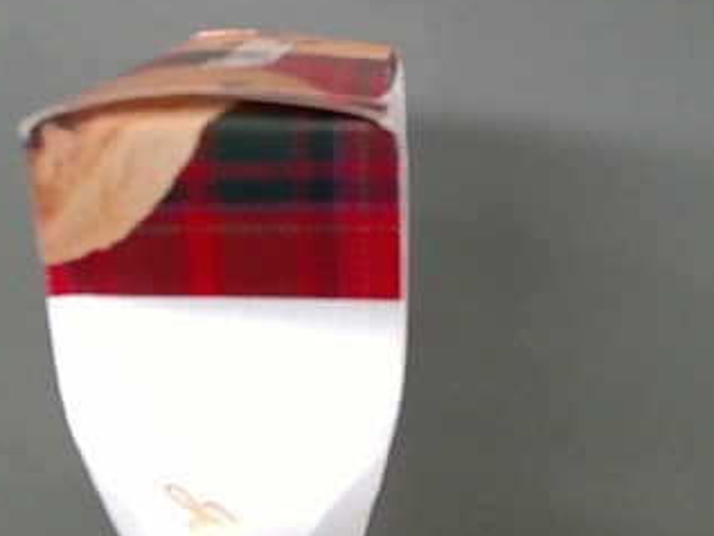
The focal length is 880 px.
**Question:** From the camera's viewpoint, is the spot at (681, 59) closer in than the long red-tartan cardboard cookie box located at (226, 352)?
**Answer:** No

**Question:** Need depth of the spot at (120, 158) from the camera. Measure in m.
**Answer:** 0.091

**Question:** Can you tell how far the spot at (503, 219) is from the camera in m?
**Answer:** 0.452

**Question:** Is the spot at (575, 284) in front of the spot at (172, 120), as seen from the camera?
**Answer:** No

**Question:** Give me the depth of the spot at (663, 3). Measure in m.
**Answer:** 0.418

